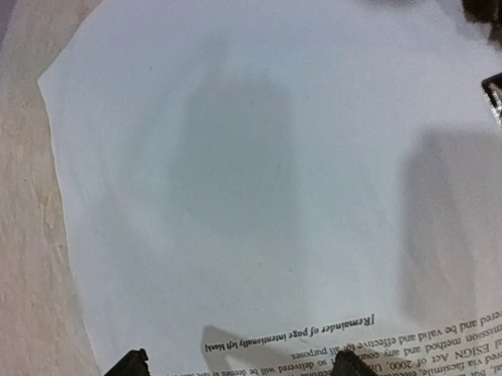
Which way should I slide the crop box to centre the metal clip at (498, 88), right or left?
right
Suppose the metal clip at (498, 88) gets flicked horizontally so it crosses the whole picture before leaving. Does it go right or left?
left
